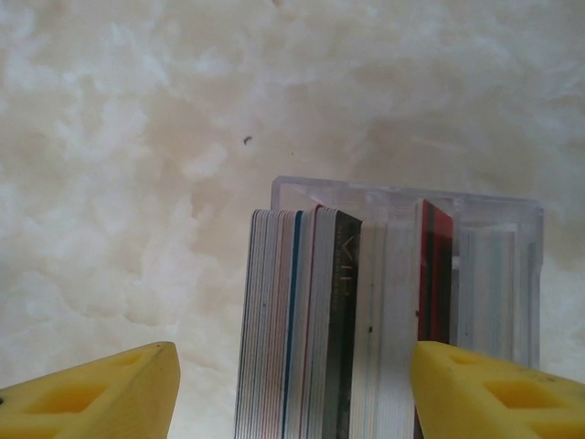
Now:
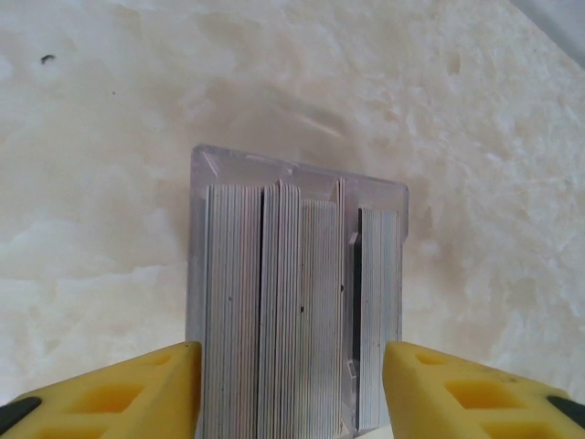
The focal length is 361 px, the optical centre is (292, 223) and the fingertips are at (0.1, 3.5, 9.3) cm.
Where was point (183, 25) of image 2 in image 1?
[342, 83]
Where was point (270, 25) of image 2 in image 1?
[424, 57]
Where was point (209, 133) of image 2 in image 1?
[372, 170]
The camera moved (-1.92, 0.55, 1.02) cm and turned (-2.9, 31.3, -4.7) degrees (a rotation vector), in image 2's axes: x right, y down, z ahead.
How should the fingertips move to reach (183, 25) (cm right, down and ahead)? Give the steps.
In image 1: (342, 83)
Lens distortion: small
Corrected for the turn = (342, 83) rotated by (2.9, -31.3, 4.7) degrees = (149, 47)
Shift in x = 149 - 183 = -34 px
Pixels from centre = 149 - 292 = -143 px
Depth = (focal length * move right - pixels from centre * move ahead) / shift = (361 * (-1.92) - (-143) * 1.02) / (-34) = (-693.12 - (-145.86)) / (-34) = -547.26 / (-34) = 16.1 cm
Right of the camera: about -4.9 cm
Down from the camera: about -9.0 cm
Offset = (right, down, depth) - fingertips = (-4.9, -9.0, 16.1) - (0.1, 3.5, 9.3) = (-5.0, -12.5, 6.8) cm
Would the fingertips close on that exact spot? no
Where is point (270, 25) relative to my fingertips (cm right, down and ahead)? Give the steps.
In image 1: (424, 57)
Lens distortion: small
Corrected for the turn = (424, 57) rotated by (2.9, -31.3, 4.7) degrees = (235, 47)
Shift in x = 235 - 270 = -35 px
Pixels from centre = 235 - 292 = -57 px
Depth = (focal length * move right - pixels from centre * move ahead) / shift = (361 * (-1.92) - (-57) * 1.02) / (-35) = (-693.12 - (-58.14)) / (-35) = -634.98 / (-35) = 18.1 cm
Right of the camera = (x - centre x) * depth / focal length = (270 - 292) * 18.1 / 361 = -1.1 cm
Down from the camera = (y - centre y) * depth / focal length = (25 - 223) * 18.1 / 361 = -9.9 cm
Offset = (right, down, depth) - fingertips = (-1.1, -9.9, 18.1) - (0.1, 3.5, 9.3) = (-1.2, -13.4, 8.8) cm
Would the fingertips close on that exact spot? no
